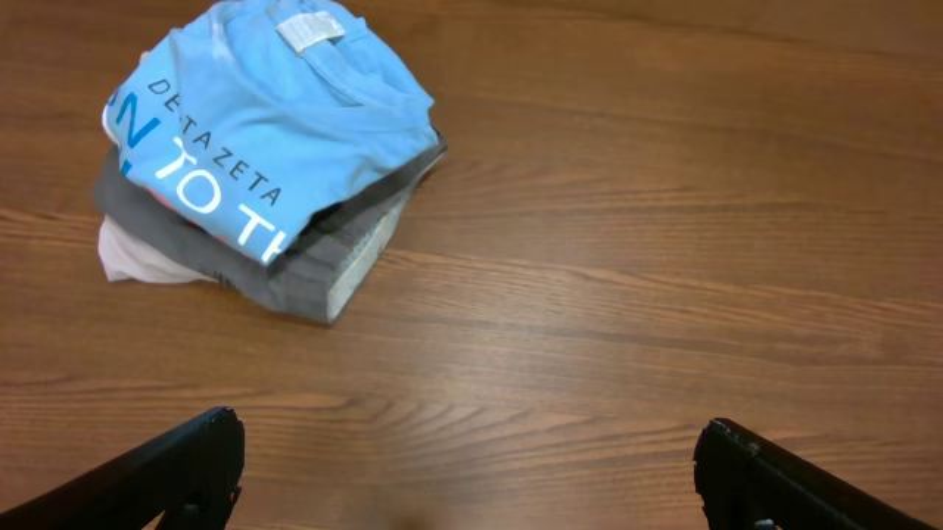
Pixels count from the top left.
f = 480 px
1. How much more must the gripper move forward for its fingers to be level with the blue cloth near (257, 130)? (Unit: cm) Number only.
30.0
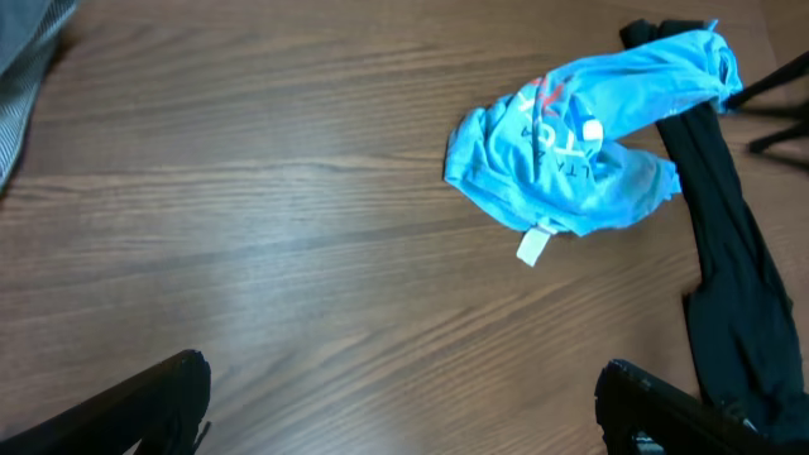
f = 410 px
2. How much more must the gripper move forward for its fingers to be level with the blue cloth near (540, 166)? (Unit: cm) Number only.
34.8
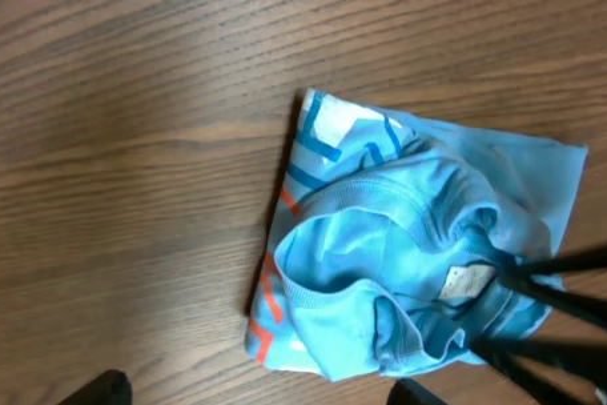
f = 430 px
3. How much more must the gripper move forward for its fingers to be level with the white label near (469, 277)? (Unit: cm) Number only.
18.7
